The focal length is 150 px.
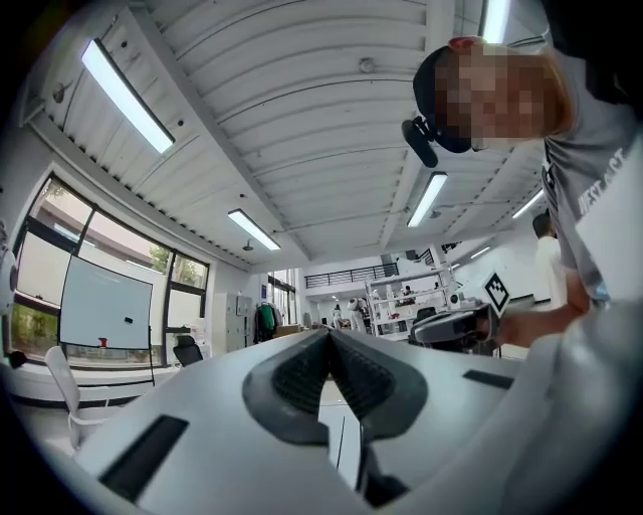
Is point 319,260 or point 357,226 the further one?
point 319,260

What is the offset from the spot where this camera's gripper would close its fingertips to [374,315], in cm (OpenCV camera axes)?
(101.3, 114.3, 278.3)

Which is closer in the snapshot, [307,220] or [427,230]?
[307,220]

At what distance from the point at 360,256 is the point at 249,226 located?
2786 millimetres

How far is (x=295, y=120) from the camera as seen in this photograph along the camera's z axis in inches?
43.64

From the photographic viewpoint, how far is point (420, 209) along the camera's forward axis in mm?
1989

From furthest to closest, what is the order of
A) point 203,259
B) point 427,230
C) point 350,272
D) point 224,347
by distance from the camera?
point 350,272, point 427,230, point 203,259, point 224,347

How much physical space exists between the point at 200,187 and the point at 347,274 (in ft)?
16.37

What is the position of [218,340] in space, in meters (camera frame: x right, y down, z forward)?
(-2.123, 1.690, 2.464)

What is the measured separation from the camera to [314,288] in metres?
5.64

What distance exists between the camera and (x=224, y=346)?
2.41 m

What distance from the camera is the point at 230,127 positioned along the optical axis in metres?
1.04

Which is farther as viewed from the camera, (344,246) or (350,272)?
(350,272)

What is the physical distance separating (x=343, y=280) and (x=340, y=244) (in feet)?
7.17

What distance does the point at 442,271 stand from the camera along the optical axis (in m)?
3.03

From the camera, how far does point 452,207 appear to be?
2.07 m

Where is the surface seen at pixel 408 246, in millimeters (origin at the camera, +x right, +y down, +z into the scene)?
(2178, -252, 3624)

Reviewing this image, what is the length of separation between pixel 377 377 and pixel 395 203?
2.67 meters

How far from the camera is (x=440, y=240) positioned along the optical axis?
11.432 feet

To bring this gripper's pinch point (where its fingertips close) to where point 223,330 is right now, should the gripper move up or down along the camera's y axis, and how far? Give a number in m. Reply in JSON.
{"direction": "down", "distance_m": 1.425}

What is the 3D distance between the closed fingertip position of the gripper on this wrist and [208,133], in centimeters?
166.5

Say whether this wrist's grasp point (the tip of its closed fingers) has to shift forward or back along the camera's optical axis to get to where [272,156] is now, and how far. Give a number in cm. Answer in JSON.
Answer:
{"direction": "forward", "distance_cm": 133.0}

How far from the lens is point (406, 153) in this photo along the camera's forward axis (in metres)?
1.49

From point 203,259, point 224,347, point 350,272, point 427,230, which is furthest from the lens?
point 350,272

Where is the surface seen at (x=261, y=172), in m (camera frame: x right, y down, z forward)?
(-0.745, -1.008, 1.606)

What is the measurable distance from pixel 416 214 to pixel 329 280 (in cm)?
403.3

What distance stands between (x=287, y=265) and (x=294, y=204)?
224.0 cm
